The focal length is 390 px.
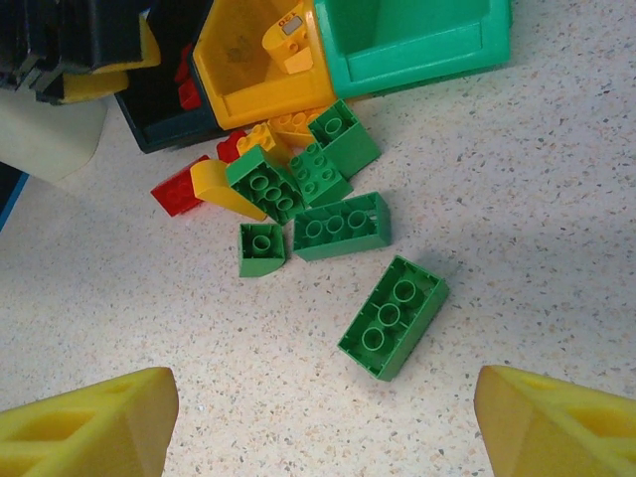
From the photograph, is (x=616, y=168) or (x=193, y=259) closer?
(x=616, y=168)

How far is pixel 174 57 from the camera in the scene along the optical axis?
451mm

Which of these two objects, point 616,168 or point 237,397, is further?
point 237,397

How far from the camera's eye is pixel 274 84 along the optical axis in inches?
12.45

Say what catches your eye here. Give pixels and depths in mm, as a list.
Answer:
- lone long green brick (393, 316): 230 mm

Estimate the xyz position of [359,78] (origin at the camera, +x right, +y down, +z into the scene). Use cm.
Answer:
(2.9, -11.9, 28.1)

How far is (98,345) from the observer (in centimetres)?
37.5

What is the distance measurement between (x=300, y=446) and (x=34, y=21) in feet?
1.061

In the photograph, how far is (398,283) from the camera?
0.222 meters

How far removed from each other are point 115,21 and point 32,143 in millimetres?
329

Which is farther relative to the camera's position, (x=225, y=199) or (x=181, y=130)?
(x=181, y=130)

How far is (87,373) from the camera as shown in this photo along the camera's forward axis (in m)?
0.368

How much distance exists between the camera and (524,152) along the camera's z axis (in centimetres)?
23.6

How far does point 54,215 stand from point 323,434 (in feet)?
1.680

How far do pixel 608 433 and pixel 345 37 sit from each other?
289 millimetres

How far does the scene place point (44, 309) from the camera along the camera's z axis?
0.456 metres

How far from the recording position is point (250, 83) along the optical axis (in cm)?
38.1

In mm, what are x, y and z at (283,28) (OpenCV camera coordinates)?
(-33, -200, 361)
